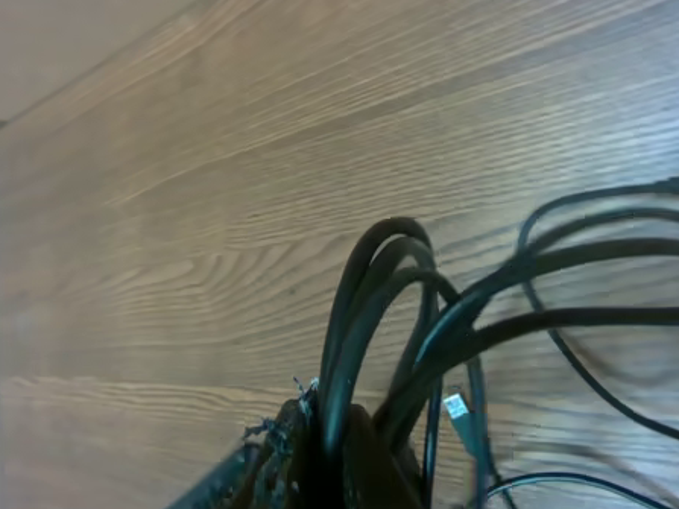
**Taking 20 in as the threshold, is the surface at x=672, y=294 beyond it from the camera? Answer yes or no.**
No

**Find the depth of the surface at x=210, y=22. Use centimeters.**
Approximately 47 cm

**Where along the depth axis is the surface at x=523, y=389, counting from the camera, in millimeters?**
Approximately 306 mm

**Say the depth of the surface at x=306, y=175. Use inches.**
Approximately 16 in

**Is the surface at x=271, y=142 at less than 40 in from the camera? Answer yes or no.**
Yes

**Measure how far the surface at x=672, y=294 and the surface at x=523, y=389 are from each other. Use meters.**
Approximately 0.10 m

